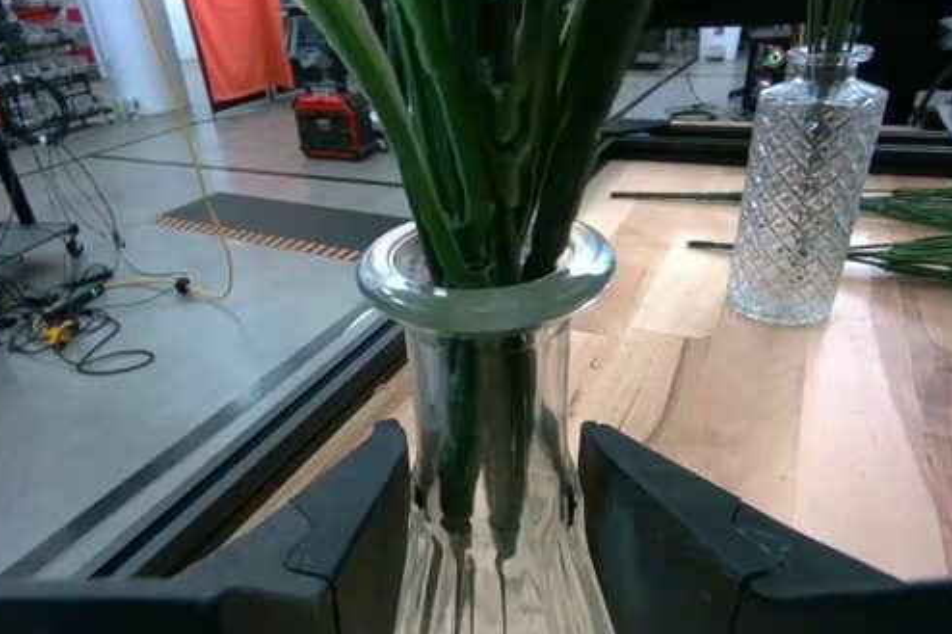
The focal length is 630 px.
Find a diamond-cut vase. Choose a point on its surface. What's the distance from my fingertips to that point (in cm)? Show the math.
Where the fingertips would meet: pixel (497, 450), depth: about 11.0 cm
Diamond-cut vase: pixel (821, 110), depth: about 28.5 cm
Forward = object depth - fingertip depth = 28.5 - 11.0 = 17.5 cm
Right of the fingertips: about 16.7 cm
Down from the fingertips: about -12.5 cm
Distance = sqrt(forward^2 + right^2 + down^2) = sqrt(17.5^2 + 16.7^2 + (-12.5)^2) = 27.2 cm
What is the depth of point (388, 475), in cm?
8.4
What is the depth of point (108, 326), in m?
2.29
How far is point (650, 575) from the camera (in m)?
0.08
